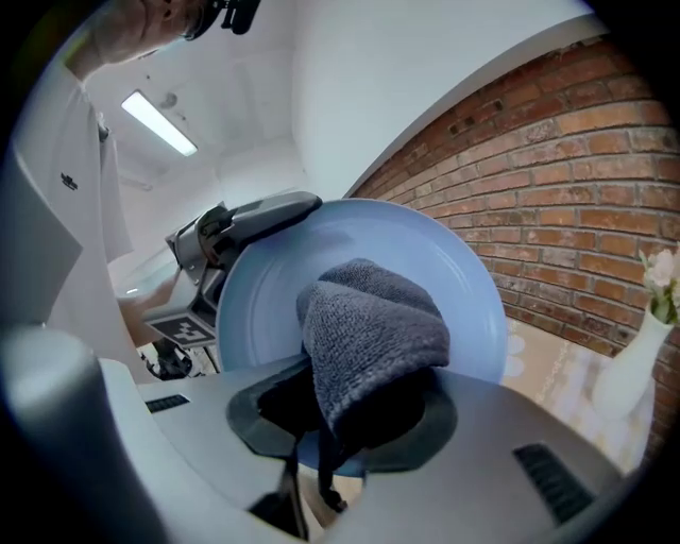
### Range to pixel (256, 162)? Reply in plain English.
From the viewpoint of this photo, pixel (256, 162) is 256 cm away.

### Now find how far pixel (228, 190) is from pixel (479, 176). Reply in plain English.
The direct distance between pixel (479, 176) and pixel (228, 190) works out to 362 cm.

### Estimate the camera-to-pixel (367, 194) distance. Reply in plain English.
The depth of pixel (367, 194) is 134 cm.

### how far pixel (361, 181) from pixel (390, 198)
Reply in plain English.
In the real scene, pixel (361, 181) and pixel (390, 198) are separated by 28 cm, point to point.

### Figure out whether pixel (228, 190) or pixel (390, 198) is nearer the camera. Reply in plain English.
From the camera's viewpoint, the closer of pixel (390, 198) and pixel (228, 190) is pixel (390, 198).

